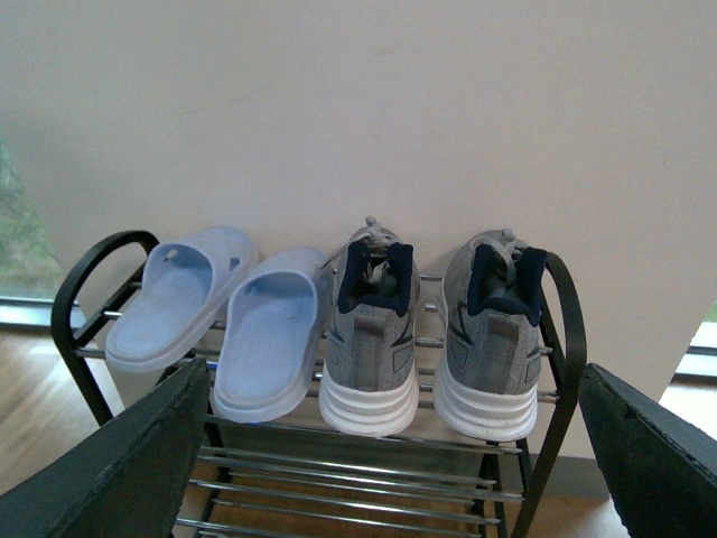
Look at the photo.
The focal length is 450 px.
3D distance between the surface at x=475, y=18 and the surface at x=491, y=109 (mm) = 90
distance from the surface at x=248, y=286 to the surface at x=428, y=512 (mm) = 641
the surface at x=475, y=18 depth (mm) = 435
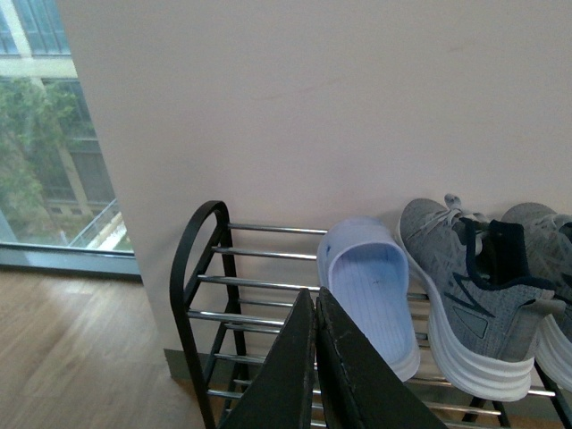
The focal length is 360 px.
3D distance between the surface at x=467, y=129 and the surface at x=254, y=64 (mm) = 286
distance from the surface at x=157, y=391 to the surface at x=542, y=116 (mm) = 991
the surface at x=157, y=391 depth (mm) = 915
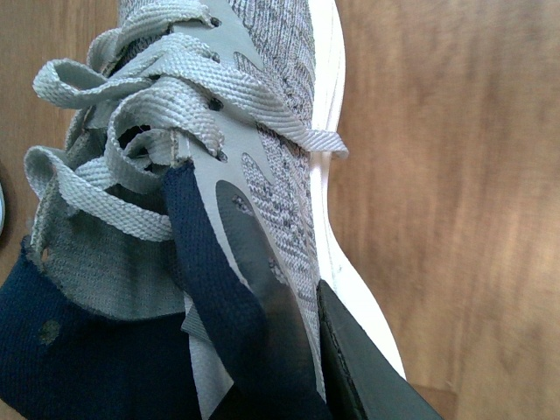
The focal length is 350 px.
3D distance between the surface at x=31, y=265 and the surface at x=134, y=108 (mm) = 41
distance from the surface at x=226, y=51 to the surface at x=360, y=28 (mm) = 103
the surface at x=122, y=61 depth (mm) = 94
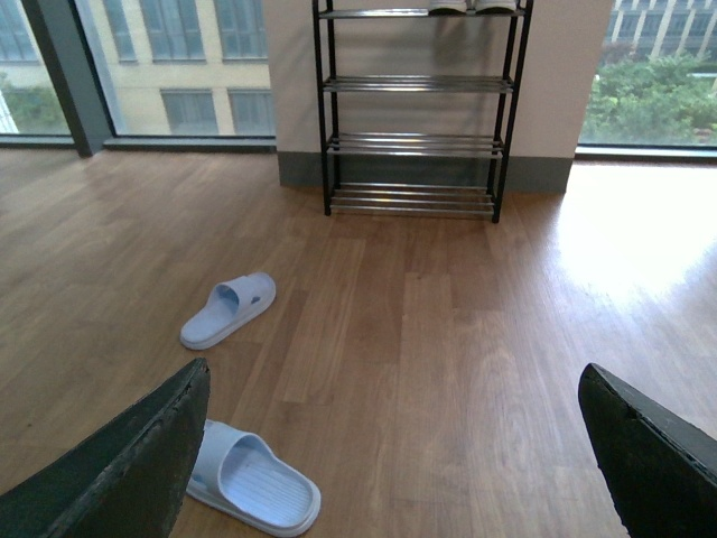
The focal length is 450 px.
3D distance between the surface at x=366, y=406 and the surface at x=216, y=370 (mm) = 285
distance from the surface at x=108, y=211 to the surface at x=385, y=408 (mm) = 1146
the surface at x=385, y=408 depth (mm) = 736
